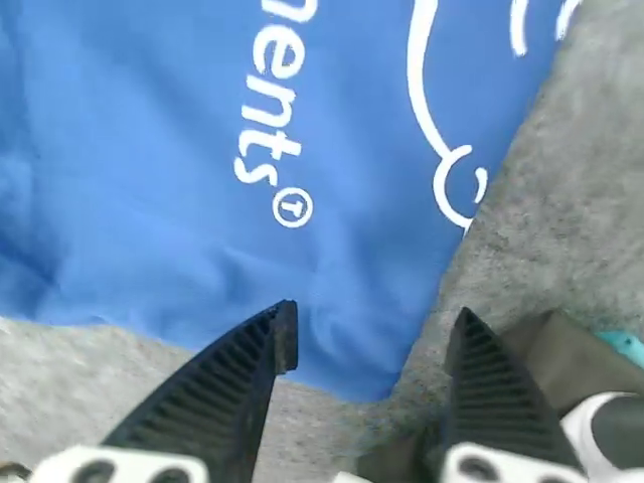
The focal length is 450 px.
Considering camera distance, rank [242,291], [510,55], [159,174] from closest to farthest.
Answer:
[510,55] → [159,174] → [242,291]

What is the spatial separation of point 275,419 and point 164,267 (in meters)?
0.091

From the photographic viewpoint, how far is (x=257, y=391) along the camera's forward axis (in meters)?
0.100

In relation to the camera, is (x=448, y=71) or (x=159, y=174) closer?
(x=448, y=71)

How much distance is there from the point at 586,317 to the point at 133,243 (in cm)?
18.0

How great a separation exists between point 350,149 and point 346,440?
144mm

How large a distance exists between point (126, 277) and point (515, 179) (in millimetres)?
152

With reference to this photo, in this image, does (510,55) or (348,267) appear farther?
(348,267)

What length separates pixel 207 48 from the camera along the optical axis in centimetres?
14.0

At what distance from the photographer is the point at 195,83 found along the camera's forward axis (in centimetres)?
14.5

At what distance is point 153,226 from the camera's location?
171 millimetres

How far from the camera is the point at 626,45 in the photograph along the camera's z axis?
13.5 cm

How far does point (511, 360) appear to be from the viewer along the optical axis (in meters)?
0.103

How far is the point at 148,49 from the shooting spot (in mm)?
141

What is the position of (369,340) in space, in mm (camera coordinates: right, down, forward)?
(16, 41, 186)

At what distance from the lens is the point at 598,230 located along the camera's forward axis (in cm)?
16.3

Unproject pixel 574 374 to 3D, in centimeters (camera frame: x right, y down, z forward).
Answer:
(8.5, 4.7, 16.0)

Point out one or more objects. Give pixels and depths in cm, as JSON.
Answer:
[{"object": "blue shirt", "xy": [202, 151], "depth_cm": 15.6}]
